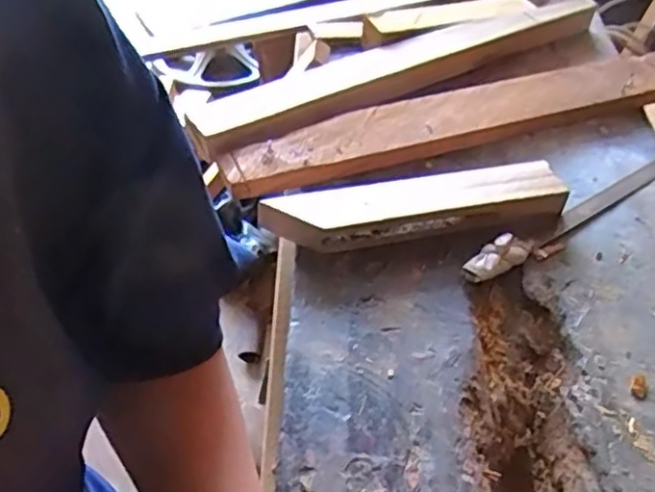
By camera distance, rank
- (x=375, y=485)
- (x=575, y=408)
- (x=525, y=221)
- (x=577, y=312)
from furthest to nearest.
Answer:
1. (x=525, y=221)
2. (x=577, y=312)
3. (x=575, y=408)
4. (x=375, y=485)

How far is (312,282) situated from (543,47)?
1.630ft

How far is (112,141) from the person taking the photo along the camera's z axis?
0.238 metres

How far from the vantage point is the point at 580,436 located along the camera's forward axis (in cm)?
50.8

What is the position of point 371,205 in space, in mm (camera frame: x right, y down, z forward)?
(41, -36, 628)

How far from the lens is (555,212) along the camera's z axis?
0.655 meters

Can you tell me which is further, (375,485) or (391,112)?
(391,112)

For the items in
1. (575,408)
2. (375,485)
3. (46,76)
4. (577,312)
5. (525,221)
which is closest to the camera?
(46,76)

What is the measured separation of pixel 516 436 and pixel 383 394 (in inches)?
4.83

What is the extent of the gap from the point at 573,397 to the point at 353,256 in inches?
8.78

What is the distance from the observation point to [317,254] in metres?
0.621

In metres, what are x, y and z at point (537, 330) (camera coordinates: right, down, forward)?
(0.182, 0.073, 0.581)

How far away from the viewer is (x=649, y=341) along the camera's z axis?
0.561 m

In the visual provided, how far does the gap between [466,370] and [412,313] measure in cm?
6.6

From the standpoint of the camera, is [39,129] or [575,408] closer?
[39,129]

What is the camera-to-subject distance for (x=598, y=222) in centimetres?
66.7

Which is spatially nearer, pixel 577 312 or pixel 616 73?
pixel 577 312

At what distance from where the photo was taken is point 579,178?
2.328 feet

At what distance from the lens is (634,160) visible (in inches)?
29.17

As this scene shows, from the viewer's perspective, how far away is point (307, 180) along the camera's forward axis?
0.664 meters

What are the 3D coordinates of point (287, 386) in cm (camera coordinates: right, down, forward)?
(-3.0, 10.8, 52.2)

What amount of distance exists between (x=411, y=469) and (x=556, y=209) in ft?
1.018
